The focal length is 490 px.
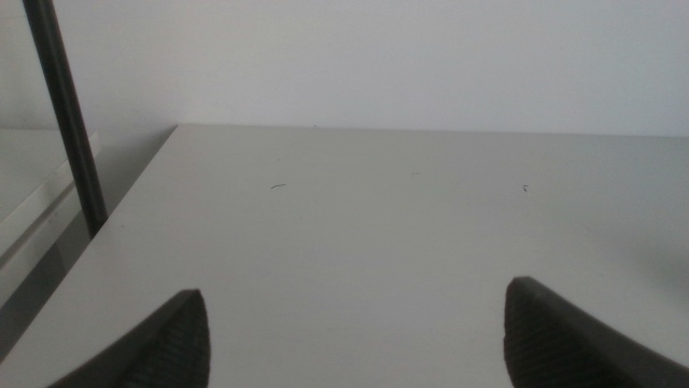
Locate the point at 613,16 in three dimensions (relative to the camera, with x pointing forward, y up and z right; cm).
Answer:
(56.4, 20.7, 30.4)

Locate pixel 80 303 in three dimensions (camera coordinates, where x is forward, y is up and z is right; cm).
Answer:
(34.5, -7.5, -19.0)

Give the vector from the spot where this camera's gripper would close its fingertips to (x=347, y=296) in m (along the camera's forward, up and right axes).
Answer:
(0.238, -0.045, -0.006)

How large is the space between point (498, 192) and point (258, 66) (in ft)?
1.035

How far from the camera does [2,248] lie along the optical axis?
1.412ft

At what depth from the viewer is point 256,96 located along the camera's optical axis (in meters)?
0.607

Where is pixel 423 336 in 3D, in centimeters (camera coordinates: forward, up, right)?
(32.5, -9.3, 4.9)

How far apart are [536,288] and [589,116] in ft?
1.967

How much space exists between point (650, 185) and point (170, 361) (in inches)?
22.54

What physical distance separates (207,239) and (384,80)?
304 mm

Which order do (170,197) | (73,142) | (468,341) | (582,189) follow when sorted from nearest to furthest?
(468,341) < (73,142) < (170,197) < (582,189)

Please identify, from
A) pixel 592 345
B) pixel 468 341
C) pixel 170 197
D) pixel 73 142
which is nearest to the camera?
pixel 592 345

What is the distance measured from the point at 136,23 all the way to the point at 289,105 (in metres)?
0.195

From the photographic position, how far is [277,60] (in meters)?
0.584

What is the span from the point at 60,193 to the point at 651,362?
575 millimetres

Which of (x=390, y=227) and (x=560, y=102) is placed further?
(x=560, y=102)

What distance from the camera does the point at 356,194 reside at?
488mm

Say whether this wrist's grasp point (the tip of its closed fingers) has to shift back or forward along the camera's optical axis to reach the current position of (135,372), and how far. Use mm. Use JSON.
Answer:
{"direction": "back", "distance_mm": 37}

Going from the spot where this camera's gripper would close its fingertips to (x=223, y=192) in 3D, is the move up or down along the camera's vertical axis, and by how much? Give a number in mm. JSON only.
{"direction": "up", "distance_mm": 33}

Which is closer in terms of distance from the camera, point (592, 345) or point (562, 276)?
point (592, 345)

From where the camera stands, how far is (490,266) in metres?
0.393

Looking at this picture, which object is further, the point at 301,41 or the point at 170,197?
the point at 301,41

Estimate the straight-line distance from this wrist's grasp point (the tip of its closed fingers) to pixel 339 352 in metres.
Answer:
0.205

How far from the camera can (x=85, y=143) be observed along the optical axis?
0.406 metres

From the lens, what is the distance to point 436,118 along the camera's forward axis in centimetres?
62.4

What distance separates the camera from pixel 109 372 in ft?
0.262

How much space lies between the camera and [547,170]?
0.552 m
